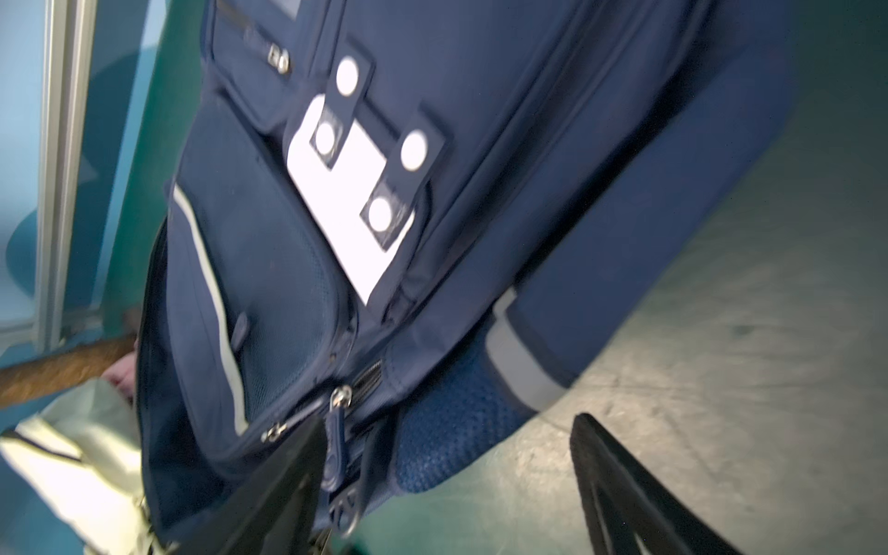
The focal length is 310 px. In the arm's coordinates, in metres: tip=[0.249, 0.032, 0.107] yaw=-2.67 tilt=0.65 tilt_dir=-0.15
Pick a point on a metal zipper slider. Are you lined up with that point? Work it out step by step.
Metal zipper slider: at (340, 397)
Spot straight below the gripper: (537, 344)
Error right in the image ~ -0.079 m
Error up in the image ~ -0.018 m
Image right, in the arm's axes = (cos(yaw), sin(yaw)) = (cos(-2.67), sin(-2.67)) = (-0.891, -0.454)
Image up, in the arm's axes = (-sin(yaw), cos(yaw)) = (0.454, -0.891)
Move = error right * image right + error up * image up = -0.079 * (-0.891, -0.454) + (-0.018) * (0.454, -0.891) = (0.062, 0.052) m
Goal = tip + move = (0.249, 0.032) + (0.062, 0.052) = (0.311, 0.084) m
Distance to move = sqrt(0.062**2 + 0.052**2) = 0.081 m
Lined up (within 0.02 m)? 0.081 >= 0.02, so no
